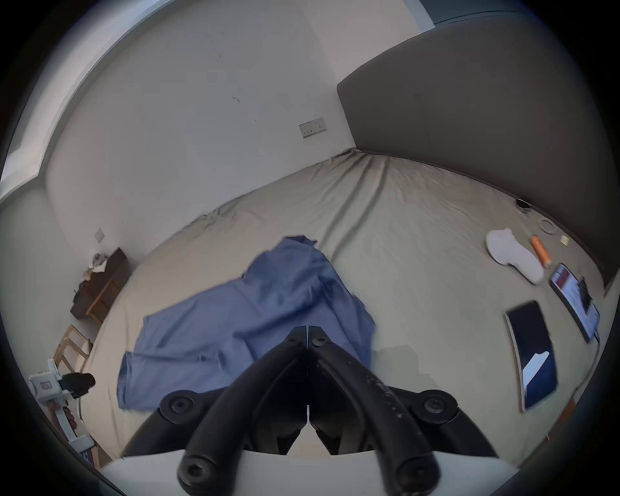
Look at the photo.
(1) farther from camera: the surface at 408,346 or the surface at 199,151? Use a full sentence.
Solution: Looking at the surface at 408,346 and the surface at 199,151, the one further back is the surface at 199,151.
(2) How far is the surface at 305,126 from where the picture was taken in centimeters? A rough figure will do. Use a full sentence.
Solution: Along the camera's viewing axis, the surface at 305,126 is 105 centimetres out.
(3) Please compare the surface at 467,209 and the surface at 166,300 and say which is nearer to the camera. Use a full sentence.
Solution: Measured from the camera, the closer of the surface at 467,209 and the surface at 166,300 is the surface at 467,209.
(4) In terms of distance to the camera, which is greater: the surface at 406,252 or the surface at 264,346? Use a full sentence.
Solution: Comparing the surface at 406,252 with the surface at 264,346, the object at greater depth is the surface at 406,252.
(5) The surface at 199,151 from the surface at 467,209, distance in centimeters? A rough figure will do. Use a full sentence.
Solution: The surface at 467,209 lies at a distance from the surface at 199,151 of about 143 centimetres.
(6) Taking depth into account, what's the distance between the surface at 264,346 and the surface at 406,252 in centimeters? A rough figure will do. Use a full sentence.
Solution: The vector from the surface at 264,346 to the surface at 406,252 has a length of 30 centimetres.
